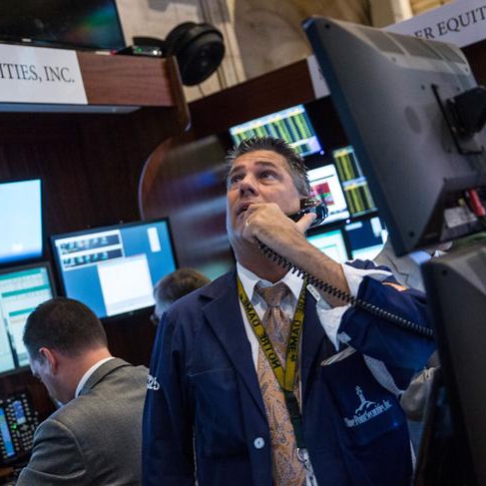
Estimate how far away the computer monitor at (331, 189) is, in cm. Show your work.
Opposite edges: (319, 166), (336, 221)
True span ≈ 36.0 cm
Span in pixels = √((336 − 319)² + (221 − 166)²) = 58 px
Focal length ≈ 870 px
Distance from the camera = focal length × true span / span in pixels = 870 × 36.0 / 58 = 540.0 cm
